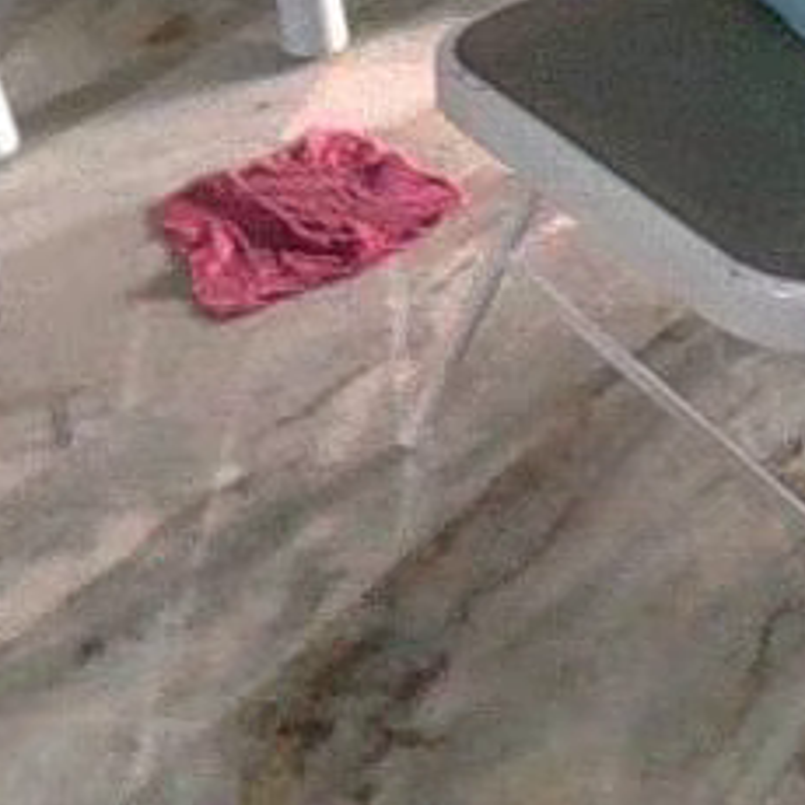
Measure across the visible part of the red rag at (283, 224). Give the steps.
Actual size: about 27.4 cm
Edges: (178, 267), (421, 168)
Size in the image = sqrt((421 - 178)^2 + (267 - 168)^2) = 262 px
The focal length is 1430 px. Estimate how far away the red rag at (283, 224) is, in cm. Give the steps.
Distance = focal length * actual size / size in the image = 1430 * 27.4 / 262 = 149.5 cm
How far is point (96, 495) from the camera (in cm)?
115.6
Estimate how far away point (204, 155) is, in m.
1.532
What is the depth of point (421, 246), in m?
1.371
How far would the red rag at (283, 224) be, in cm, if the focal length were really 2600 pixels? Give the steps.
Distance = focal length * actual size / size in the image = 2600 * 27.4 / 262 = 271.9 cm
